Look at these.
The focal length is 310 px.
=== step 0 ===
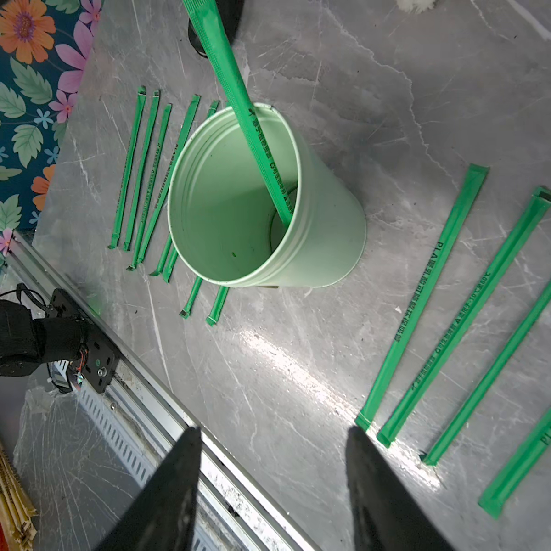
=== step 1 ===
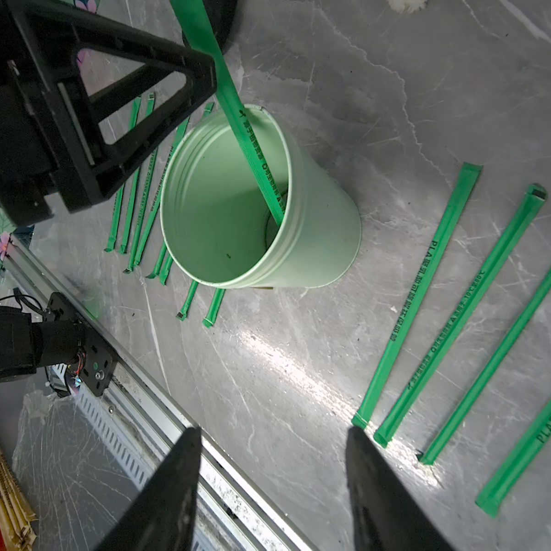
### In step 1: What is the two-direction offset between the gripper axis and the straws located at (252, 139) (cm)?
Left 0.8 cm and up 6.9 cm

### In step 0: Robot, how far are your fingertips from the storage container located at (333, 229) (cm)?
15.4 cm

